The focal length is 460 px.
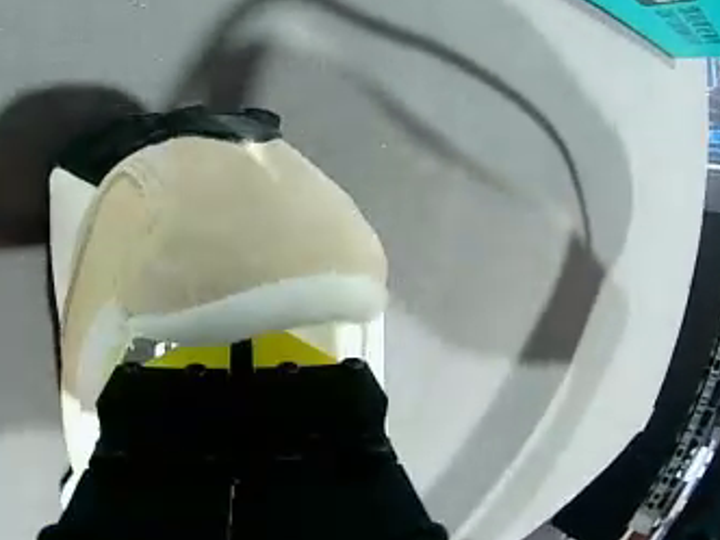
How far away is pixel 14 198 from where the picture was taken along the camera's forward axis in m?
0.129

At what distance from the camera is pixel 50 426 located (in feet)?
0.526

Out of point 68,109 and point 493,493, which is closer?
point 68,109

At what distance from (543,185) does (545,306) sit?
9.5 cm

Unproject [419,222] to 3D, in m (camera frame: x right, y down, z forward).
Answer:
(0.031, -0.023, 0.236)

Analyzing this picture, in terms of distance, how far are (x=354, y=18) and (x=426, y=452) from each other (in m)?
0.272

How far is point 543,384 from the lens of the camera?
376 mm

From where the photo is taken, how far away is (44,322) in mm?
148

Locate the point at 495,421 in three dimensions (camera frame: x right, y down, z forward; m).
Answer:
(0.112, 0.124, 0.345)

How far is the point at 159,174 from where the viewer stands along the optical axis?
8.5 cm

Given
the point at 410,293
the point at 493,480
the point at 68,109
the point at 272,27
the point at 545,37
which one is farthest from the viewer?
the point at 493,480

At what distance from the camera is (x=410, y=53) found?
207 millimetres

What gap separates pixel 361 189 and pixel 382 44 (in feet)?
0.226

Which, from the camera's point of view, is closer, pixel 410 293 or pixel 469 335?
pixel 410 293

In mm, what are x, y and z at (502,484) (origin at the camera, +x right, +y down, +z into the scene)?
(147, 213, 400)

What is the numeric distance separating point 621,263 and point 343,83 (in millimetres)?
367

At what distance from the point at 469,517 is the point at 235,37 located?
43.3cm

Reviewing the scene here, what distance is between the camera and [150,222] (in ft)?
0.265

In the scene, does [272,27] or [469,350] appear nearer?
[272,27]

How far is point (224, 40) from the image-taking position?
156 millimetres

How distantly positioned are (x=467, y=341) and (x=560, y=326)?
0.126m

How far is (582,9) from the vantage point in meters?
0.294

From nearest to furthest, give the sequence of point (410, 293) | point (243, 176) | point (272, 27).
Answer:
point (243, 176), point (272, 27), point (410, 293)
